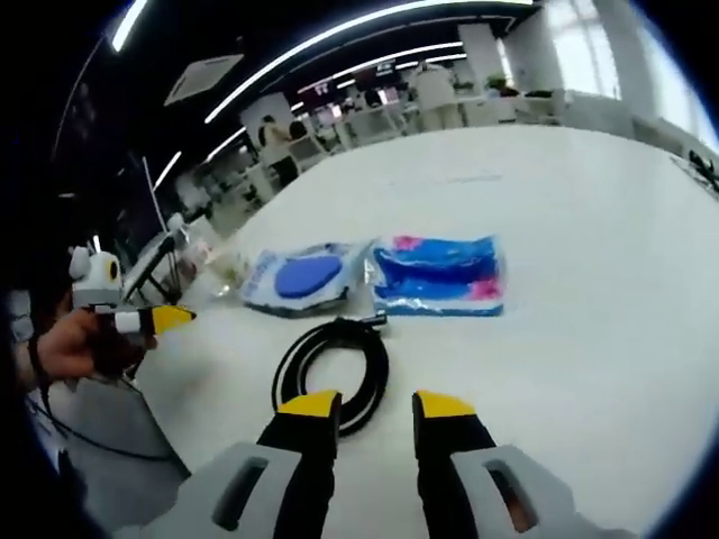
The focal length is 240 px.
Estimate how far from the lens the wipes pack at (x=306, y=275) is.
By my estimate, the wipes pack at (x=306, y=275) is 0.32 metres from the camera.
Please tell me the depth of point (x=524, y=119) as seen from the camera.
In camera coordinates, point (x=524, y=119) has a depth of 2.14 metres.
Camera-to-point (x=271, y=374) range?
From the lens, point (x=271, y=374) is about 0.22 metres away.
